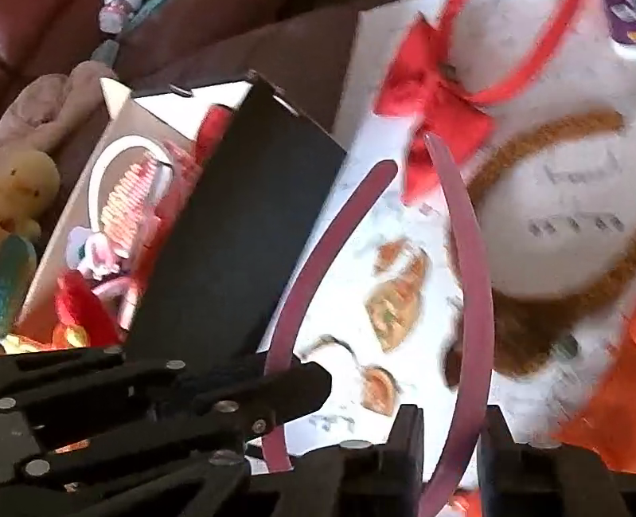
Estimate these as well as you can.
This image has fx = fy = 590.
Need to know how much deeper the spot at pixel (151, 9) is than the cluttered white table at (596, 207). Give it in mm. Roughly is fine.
1069 mm more distance.
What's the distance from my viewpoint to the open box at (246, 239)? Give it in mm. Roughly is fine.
Around 427 mm.
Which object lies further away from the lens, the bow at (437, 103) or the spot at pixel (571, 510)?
The bow at (437, 103) is the farther one.
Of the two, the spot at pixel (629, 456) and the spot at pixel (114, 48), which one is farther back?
Farther: the spot at pixel (114, 48)
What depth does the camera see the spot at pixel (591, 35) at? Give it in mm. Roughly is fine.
Approximately 353 mm.
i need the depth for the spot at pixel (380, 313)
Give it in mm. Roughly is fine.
Roughly 365 mm from the viewpoint.
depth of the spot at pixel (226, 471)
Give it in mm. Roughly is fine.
Approximately 87 mm.
